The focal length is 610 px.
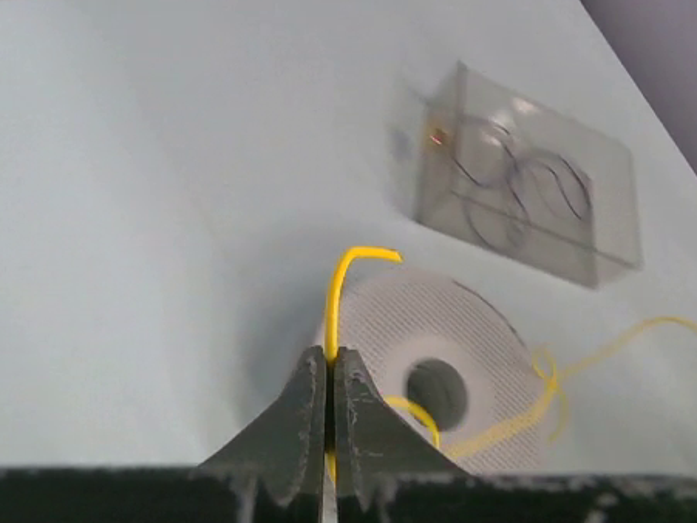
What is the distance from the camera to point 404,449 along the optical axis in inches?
3.32

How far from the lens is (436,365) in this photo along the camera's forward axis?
46.5 centimetres

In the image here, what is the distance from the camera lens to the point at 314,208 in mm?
546

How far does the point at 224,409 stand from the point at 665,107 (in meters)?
0.810

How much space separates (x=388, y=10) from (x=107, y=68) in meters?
0.337

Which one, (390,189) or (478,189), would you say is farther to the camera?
(478,189)

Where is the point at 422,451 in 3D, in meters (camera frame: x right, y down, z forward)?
(0.010, 0.027, 0.084)

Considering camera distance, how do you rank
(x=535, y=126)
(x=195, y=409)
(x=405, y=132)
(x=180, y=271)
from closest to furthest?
(x=195, y=409) → (x=180, y=271) → (x=405, y=132) → (x=535, y=126)

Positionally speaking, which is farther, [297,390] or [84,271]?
[84,271]

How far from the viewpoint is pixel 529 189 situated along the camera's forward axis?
67.3 cm

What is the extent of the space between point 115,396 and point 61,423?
0.123 ft

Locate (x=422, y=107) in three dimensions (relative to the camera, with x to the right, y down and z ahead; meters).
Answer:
(0.080, -0.165, 0.660)

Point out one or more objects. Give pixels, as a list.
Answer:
- yellow cable (337, 285)

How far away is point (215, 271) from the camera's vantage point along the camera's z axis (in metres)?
0.479

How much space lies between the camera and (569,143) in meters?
0.716

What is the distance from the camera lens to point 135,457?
0.398 metres

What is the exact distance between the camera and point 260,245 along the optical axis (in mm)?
506

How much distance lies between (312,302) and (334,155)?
0.512ft
